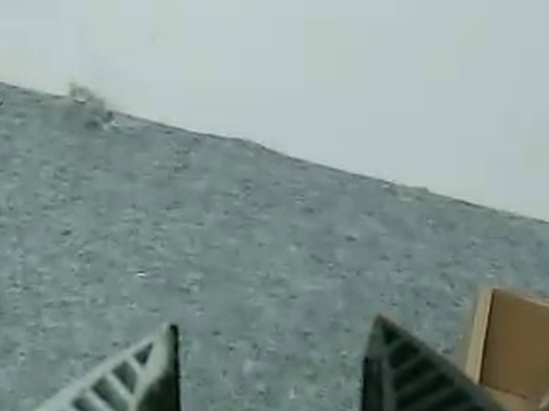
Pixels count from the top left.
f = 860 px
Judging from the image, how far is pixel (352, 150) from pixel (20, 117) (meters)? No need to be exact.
Straight line: 0.20 m.
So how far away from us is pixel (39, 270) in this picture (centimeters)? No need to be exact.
Maybe 36 cm.
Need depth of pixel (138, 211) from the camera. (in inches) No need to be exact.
Around 16 in.
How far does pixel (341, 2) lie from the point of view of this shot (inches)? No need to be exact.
Roughly 19 in from the viewpoint.
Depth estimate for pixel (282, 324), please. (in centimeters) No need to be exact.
That's 35 cm.
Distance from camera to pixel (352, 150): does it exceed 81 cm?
No
